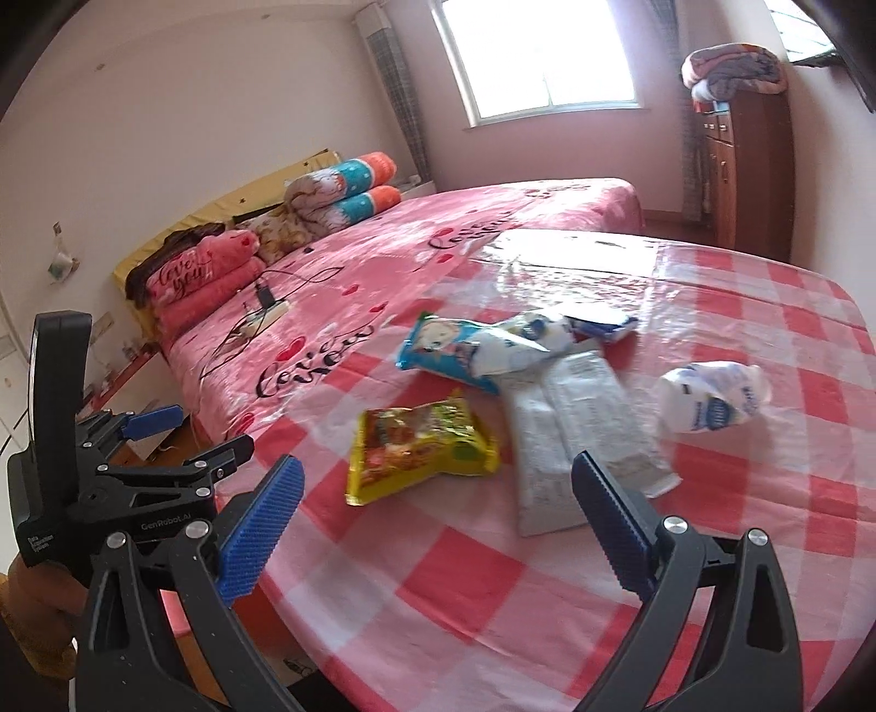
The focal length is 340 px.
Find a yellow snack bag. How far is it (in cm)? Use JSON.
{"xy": [422, 449], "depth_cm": 21.1}
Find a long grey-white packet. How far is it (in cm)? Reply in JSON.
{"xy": [570, 438], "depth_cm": 18.8}
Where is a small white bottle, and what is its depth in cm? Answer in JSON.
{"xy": [712, 400], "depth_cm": 15.9}
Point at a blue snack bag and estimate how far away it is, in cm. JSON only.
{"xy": [449, 351], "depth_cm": 28.3}
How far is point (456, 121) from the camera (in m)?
2.384
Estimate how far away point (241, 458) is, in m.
0.170
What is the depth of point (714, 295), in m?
0.269
